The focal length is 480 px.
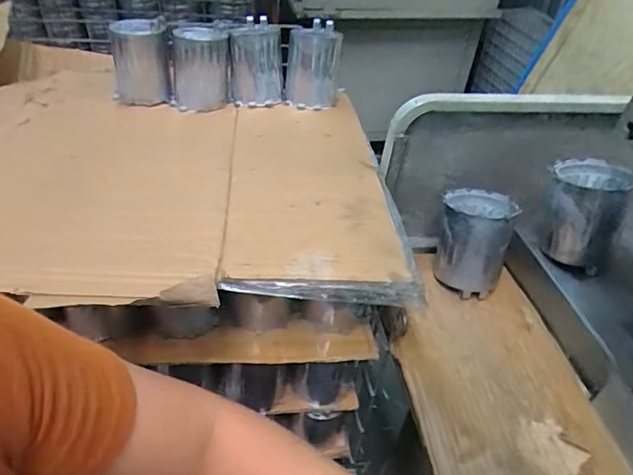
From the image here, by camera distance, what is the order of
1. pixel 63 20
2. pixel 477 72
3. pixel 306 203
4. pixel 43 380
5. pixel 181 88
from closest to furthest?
pixel 43 380, pixel 306 203, pixel 181 88, pixel 63 20, pixel 477 72

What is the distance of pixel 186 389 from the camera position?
36.1 centimetres

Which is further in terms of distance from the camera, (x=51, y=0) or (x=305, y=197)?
(x=51, y=0)

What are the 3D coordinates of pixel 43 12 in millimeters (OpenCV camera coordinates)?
(-932, -768, 1587)

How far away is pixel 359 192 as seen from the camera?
0.630 meters

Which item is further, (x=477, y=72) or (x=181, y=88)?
(x=477, y=72)

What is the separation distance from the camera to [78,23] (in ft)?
4.611

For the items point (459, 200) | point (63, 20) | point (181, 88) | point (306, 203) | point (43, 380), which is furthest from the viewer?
point (63, 20)

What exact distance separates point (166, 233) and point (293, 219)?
0.151m

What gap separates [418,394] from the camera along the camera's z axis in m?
0.536

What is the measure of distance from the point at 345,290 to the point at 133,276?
0.214 m

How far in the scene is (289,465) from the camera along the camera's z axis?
0.358 m

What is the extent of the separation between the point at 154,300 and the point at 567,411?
45.6 cm

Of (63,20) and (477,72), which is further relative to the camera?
(477,72)

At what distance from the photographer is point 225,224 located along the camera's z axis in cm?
57.1

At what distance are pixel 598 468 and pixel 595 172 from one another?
354 mm

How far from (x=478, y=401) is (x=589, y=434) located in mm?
112

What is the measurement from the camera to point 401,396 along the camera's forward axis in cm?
140.3

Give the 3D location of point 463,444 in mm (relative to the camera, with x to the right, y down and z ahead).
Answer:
(147, 209, 495)

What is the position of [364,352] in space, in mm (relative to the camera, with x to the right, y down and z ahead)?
(59, 144, 606)

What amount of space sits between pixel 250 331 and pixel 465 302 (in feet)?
0.960

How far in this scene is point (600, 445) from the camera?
52.0 cm

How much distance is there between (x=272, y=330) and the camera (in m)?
0.616
